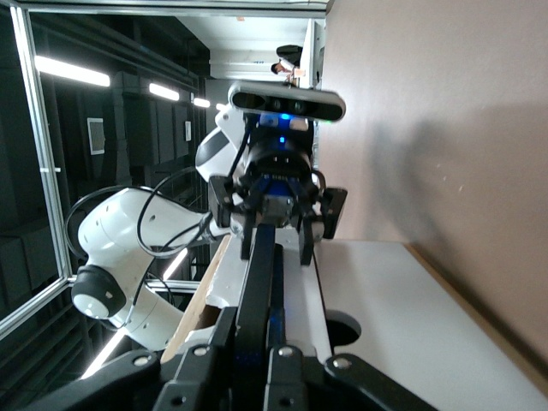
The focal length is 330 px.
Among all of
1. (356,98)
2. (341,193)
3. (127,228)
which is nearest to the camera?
(341,193)

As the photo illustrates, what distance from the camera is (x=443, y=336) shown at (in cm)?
19.9

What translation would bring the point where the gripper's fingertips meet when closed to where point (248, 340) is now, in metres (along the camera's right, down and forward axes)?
(0.000, -0.006, -0.031)

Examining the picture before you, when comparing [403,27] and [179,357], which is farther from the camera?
[403,27]

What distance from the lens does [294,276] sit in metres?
0.243

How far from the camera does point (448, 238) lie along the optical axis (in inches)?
11.15

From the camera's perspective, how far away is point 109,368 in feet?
0.352

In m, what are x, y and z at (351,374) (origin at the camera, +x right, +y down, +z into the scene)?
(0.024, 0.053, 0.105)

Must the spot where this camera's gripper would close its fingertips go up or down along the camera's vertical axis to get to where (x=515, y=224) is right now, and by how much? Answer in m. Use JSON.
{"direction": "up", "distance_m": 0.049}

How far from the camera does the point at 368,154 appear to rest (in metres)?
0.561

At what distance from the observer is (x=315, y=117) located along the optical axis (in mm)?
296

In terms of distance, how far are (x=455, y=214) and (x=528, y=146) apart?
9.1 centimetres

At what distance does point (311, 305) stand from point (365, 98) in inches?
18.93

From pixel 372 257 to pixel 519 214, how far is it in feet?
0.448

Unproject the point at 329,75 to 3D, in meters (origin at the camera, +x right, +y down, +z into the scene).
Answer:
(0.174, -0.431, 1.086)

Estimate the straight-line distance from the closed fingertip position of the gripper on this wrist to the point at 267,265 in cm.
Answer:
3.6

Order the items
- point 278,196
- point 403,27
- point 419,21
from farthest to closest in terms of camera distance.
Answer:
point 403,27
point 419,21
point 278,196

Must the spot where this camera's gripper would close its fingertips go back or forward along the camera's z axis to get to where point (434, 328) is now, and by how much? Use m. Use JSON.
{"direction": "forward", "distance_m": 0.043}

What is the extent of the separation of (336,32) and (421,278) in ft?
2.877

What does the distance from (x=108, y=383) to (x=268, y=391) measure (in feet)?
0.164

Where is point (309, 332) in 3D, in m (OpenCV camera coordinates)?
(0.019, 0.071, 0.187)

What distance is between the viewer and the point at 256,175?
31.5cm

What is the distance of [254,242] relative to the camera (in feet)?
0.713

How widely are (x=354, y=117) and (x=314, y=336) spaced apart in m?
0.574

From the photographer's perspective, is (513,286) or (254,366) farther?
(513,286)

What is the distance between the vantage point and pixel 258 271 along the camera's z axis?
0.598 feet

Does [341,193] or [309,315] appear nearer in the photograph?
[309,315]
